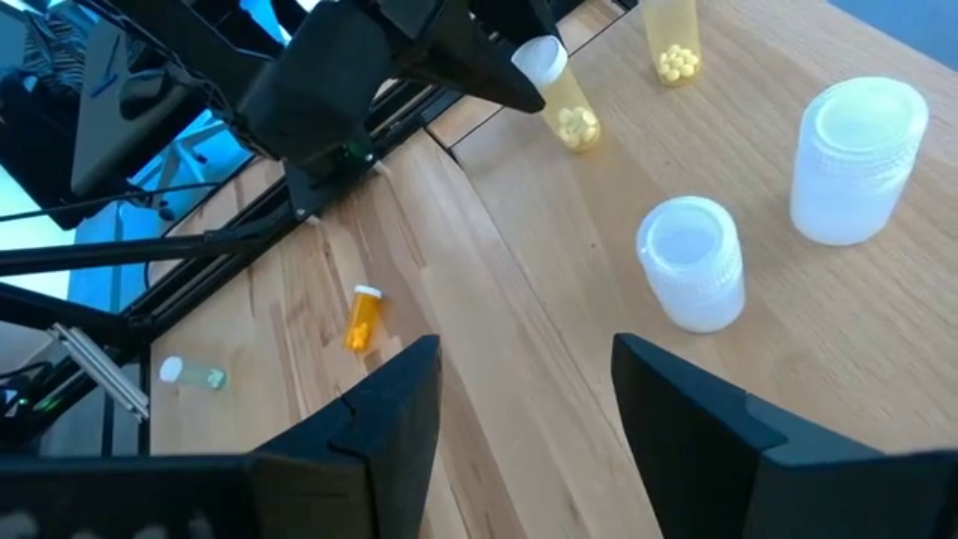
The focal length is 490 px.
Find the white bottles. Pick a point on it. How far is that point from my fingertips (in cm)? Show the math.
Where the fingertips would meet: at (535, 353), depth ≈ 10.9 cm
White bottles: at (692, 262), depth ≈ 16.1 cm
Ahead = object depth − fingertip depth = 16.1 − 10.9 = 5.2 cm
Right of the fingertips ≈ 5.7 cm
Down from the fingertips ≈ -2.1 cm
Total distance = √(ahead² + right² + down²) = √(5.2² + 5.7² + (-2.1)²) = 8.0 cm
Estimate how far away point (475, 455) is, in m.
0.386
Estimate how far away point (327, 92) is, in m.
0.173
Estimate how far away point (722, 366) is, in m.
0.196
